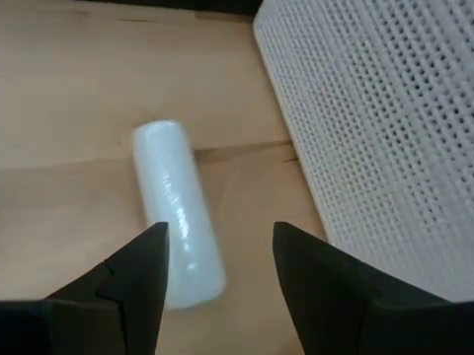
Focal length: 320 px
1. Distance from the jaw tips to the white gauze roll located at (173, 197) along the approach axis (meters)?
0.030 meters
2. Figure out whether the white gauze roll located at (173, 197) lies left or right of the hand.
left
